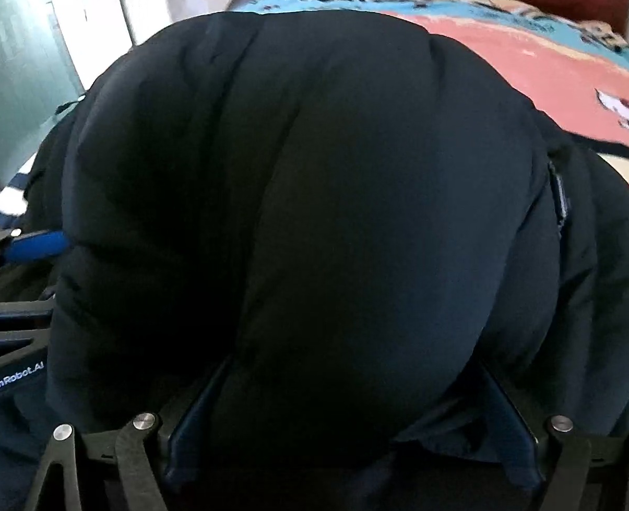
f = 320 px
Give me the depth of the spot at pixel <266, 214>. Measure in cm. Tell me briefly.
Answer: The camera is separated from the spot at pixel <266, 214> by 8.1 cm.
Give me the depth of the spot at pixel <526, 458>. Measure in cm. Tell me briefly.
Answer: The camera is separated from the spot at pixel <526, 458> by 5.2 cm.
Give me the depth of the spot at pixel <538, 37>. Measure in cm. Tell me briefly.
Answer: The camera is separated from the spot at pixel <538, 37> by 53.7 cm.
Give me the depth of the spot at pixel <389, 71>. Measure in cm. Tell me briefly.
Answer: The camera is separated from the spot at pixel <389, 71> by 7.4 cm.
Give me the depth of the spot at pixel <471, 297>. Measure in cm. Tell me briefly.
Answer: The camera is separated from the spot at pixel <471, 297> by 7.4 cm.
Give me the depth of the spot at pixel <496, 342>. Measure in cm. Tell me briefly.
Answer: The camera is separated from the spot at pixel <496, 342> by 8.9 cm.
